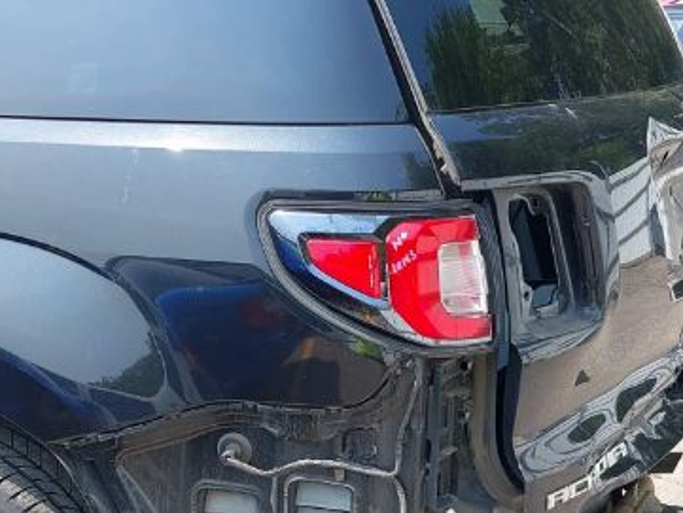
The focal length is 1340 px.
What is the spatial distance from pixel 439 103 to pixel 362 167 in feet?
0.67

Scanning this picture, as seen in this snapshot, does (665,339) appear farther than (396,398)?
Yes

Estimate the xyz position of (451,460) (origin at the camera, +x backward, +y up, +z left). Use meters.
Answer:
(-2.23, -0.34, -0.18)

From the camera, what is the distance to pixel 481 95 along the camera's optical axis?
2396mm

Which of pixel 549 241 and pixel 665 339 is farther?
pixel 665 339

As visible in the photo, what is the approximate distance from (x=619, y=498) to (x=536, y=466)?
719 mm

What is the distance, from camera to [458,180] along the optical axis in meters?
2.22

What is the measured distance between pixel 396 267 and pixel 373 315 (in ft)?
0.28

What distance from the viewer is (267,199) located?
2.21 meters

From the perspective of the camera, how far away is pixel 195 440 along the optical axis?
227 cm

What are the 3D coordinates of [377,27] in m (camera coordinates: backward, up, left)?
(-2.29, 0.38, -0.06)

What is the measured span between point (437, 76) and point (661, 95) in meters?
0.91

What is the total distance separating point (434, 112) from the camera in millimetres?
2273

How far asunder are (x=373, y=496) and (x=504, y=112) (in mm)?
723

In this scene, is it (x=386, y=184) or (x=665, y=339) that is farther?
(x=665, y=339)

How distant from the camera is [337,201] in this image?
2178 mm

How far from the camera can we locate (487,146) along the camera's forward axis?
2.30m

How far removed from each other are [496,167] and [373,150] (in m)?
0.23

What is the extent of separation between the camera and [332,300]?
85.6 inches

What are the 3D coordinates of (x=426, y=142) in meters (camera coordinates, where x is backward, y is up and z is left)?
(-2.23, 0.18, -0.14)

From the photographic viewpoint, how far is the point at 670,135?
9.51 ft
